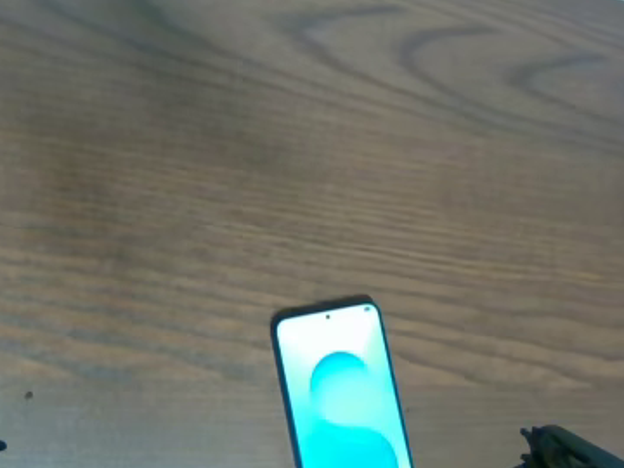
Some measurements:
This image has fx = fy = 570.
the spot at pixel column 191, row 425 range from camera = 0.319 m
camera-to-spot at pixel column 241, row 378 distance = 0.337 m
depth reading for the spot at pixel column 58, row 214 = 0.315 m
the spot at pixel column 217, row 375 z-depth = 0.332 m
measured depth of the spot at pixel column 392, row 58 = 0.439 m
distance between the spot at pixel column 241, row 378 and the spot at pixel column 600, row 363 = 0.287 m
